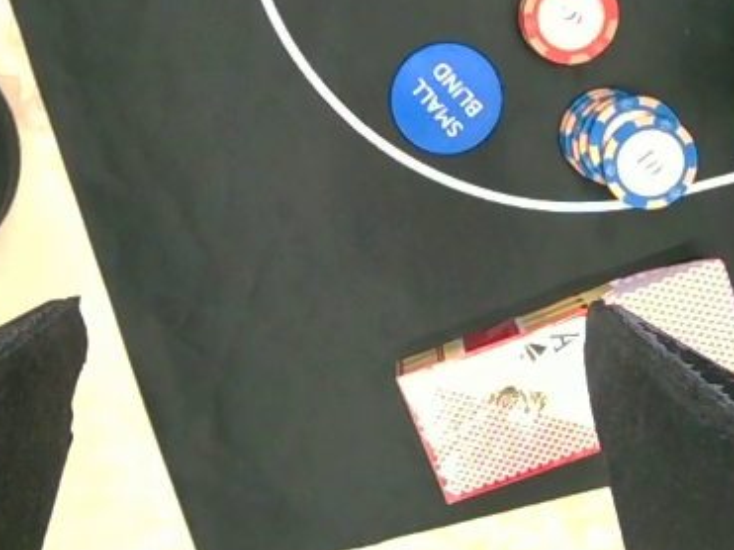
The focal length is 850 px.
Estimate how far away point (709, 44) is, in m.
0.37
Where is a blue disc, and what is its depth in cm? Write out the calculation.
Location: (444, 91)
Edges: (390, 99), (503, 99)
Size in the image = 503 - 390 = 113 px
Real size ≈ 4.9 cm
Depth = focal length × real size / size in the image = 850 × 4.9 / 113 = 36.9 cm
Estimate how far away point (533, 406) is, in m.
0.38
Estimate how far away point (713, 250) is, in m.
0.39
